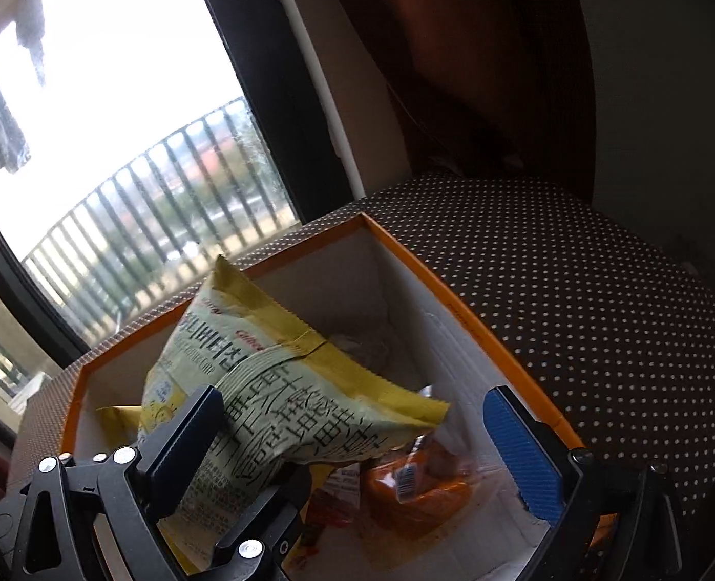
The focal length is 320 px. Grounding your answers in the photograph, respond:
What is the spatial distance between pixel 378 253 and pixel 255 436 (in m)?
0.158

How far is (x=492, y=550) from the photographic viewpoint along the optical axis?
0.129 metres

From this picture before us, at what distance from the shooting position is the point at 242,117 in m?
0.526

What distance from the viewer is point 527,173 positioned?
16.90 inches

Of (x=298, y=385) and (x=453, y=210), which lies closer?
(x=298, y=385)

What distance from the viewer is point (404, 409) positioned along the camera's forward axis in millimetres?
109

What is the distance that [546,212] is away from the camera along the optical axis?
358 millimetres

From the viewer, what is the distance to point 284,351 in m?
0.115

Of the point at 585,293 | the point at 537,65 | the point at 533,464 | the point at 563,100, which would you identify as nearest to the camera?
the point at 533,464

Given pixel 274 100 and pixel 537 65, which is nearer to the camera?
pixel 537 65

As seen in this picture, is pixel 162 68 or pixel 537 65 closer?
pixel 537 65

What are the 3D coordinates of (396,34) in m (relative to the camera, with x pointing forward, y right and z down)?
(0.313, 0.051, -0.334)

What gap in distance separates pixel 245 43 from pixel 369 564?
2.240 ft

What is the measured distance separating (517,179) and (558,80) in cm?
18.2

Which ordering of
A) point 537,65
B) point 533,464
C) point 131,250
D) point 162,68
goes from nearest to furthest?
point 533,464, point 537,65, point 162,68, point 131,250

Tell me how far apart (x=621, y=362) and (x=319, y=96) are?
560 mm

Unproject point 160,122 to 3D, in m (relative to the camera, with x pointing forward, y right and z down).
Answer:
(0.464, -0.377, -0.329)

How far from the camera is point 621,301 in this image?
0.746 ft

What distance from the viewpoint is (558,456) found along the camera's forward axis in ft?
0.205

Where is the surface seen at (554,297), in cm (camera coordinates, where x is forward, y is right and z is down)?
(25.9, 18.6, 0.5)

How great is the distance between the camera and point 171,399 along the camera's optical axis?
0.366ft

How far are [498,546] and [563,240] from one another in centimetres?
32.0

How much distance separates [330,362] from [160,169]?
0.618m
